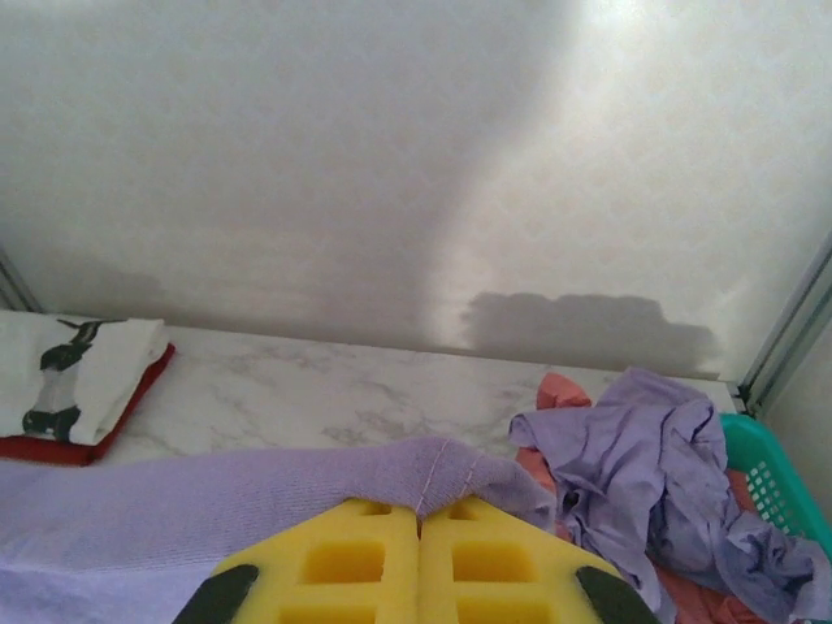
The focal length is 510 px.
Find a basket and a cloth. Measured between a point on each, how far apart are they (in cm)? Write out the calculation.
Basket: at (778, 493), depth ≈ 51.0 cm
Cloth: at (637, 460), depth ≈ 51.0 cm
Gap in the image plane ≈ 14.6 cm
Depth gap = 51.0 - 51.0 = 0.0 cm
Distance = sqrt(gap in the image plane^2 + depth gap^2) = sqrt(14.6^2 + 0.0^2) = 14.6 cm
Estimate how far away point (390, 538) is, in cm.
7.1
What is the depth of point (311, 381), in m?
0.754
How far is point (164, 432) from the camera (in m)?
0.692
